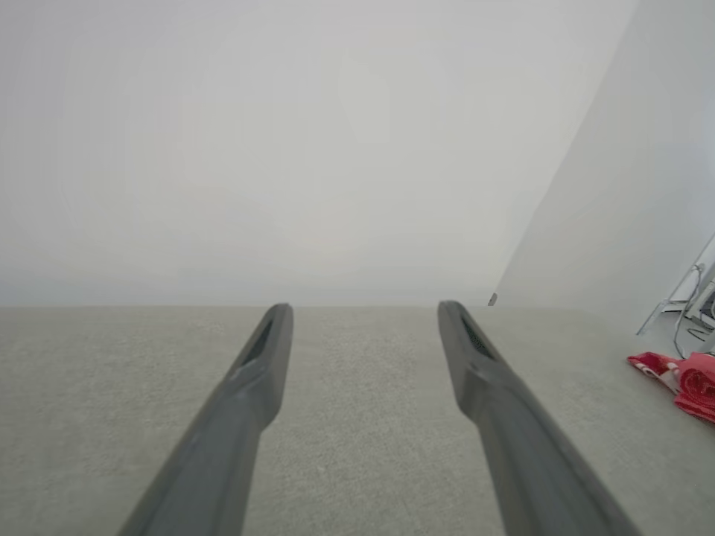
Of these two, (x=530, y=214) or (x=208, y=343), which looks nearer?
(x=208, y=343)

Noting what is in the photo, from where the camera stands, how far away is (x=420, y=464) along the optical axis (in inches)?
9.37

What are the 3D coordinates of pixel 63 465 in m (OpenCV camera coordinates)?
(-0.152, 0.102, 0.189)

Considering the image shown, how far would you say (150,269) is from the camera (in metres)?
0.453

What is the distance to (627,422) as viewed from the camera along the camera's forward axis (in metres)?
0.333

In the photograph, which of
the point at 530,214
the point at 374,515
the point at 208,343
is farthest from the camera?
the point at 530,214

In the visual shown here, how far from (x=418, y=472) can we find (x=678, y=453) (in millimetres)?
265

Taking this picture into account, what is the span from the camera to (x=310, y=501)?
0.660 ft

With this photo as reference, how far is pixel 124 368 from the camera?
0.254m

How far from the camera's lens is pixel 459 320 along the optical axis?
0.299 feet

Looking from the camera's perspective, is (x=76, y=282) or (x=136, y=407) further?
(x=76, y=282)

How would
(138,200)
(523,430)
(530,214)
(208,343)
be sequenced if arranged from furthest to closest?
1. (530,214)
2. (138,200)
3. (208,343)
4. (523,430)

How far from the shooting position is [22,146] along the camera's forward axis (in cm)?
34.1

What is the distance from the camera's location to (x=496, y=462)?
2.66 inches

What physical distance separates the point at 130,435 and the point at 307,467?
0.102m

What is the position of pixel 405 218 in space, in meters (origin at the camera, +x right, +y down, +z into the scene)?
(0.074, -0.079, 0.570)

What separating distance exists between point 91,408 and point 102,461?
0.041 metres

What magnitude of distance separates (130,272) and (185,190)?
12.4 cm

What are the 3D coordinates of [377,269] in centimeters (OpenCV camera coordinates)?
(3.3, 0.1, 60.1)

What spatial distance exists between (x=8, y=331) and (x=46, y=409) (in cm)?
9.3

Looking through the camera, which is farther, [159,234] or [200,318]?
[159,234]

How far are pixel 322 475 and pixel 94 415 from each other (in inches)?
5.47

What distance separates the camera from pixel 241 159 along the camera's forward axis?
0.427 m
